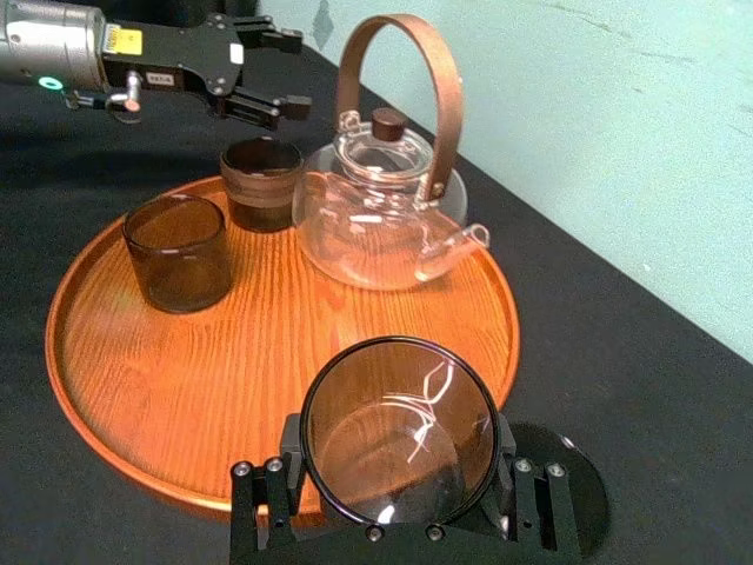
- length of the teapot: 0.188 m.
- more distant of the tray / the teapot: The teapot.
